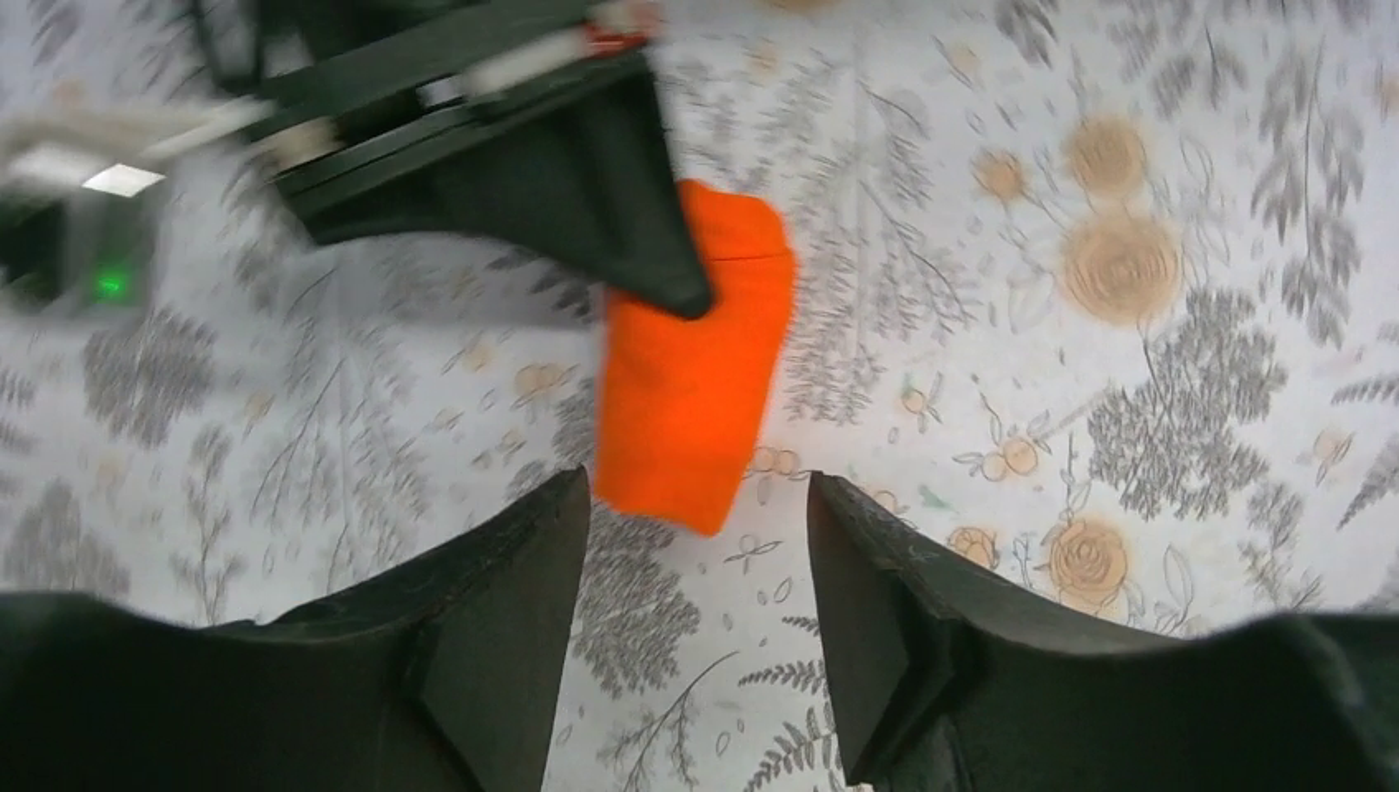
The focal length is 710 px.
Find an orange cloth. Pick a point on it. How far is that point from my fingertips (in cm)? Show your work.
Where the fingertips would meet: pixel (692, 493), depth ≈ 14.9 cm
Orange cloth: pixel (687, 370), depth ≈ 22.6 cm
Ahead = object depth − fingertip depth = 22.6 − 14.9 = 7.7 cm
Right of the fingertips ≈ -0.3 cm
Down from the fingertips ≈ -2.9 cm
Distance = √(ahead² + right² + down²) = √(7.7² + (-0.3)² + (-2.9)²) = 8.2 cm
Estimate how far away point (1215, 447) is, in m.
0.247
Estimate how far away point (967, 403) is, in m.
0.258
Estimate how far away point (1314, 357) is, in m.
0.246
